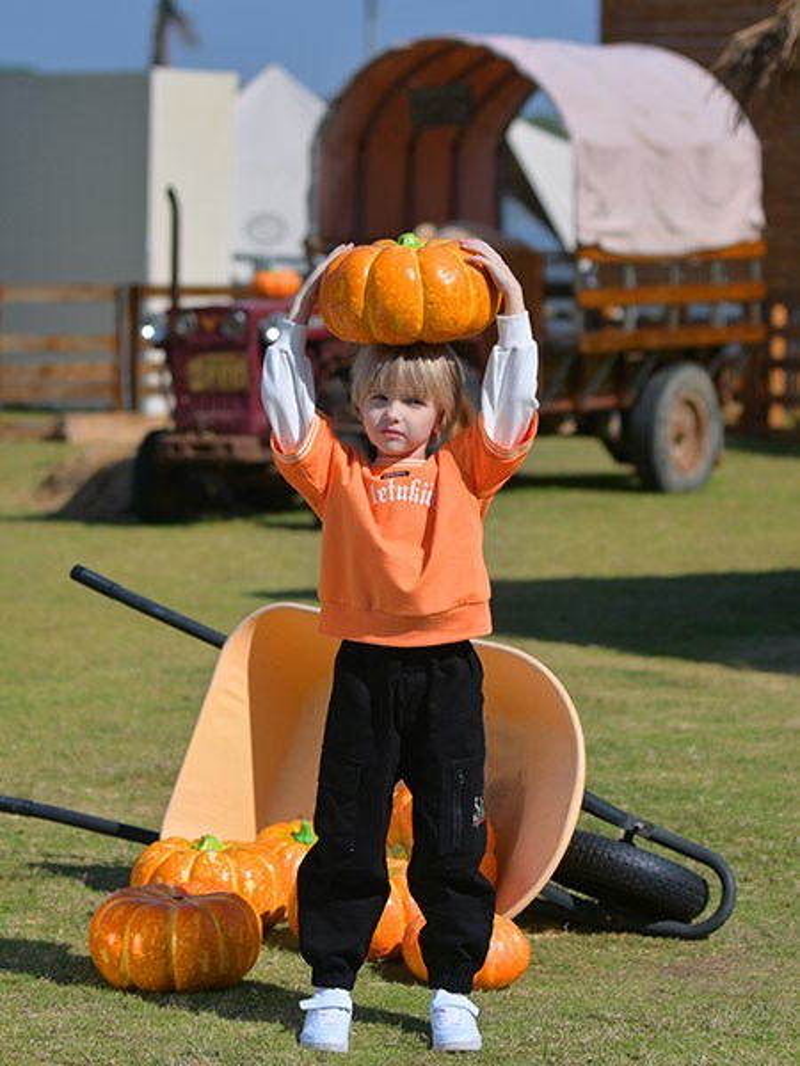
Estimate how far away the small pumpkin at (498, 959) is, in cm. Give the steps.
Opposite edges: (401, 953), (531, 953)
Actual span ≈ 28.8 cm
Span in the image = 531 − 401 = 130 px
Focal length ≈ 3750 px
Depth = focal length × actual span ÷ span in the image = 3750 × 28.8 ÷ 130 = 830.8 cm
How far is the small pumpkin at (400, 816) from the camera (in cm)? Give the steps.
Opposite edges: (404, 784), (397, 857)
Actual span ≈ 19.0 cm
Span in the image = √((404 − 397)² + (857 − 784)²) = 73 px
Depth = focal length × actual span ÷ span in the image = 3750 × 19.0 ÷ 73 = 976.0 cm
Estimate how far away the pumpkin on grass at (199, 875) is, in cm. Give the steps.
Opposite edges: (135, 861), (286, 907)
Actual span ≈ 38.2 cm
Span in the image = √((286 − 135)² + (907 − 861)²) = 158 px
Depth = focal length × actual span ÷ span in the image = 3750 × 38.2 ÷ 158 = 906.6 cm
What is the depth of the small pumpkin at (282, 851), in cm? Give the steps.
Opposite edges: (262, 830), (295, 882)
Actual span ≈ 15.4 cm
Span in the image = √((295 − 262)² + (882 − 830)²) = 62 px
Depth = focal length × actual span ÷ span in the image = 3750 × 15.4 ÷ 62 = 931.5 cm
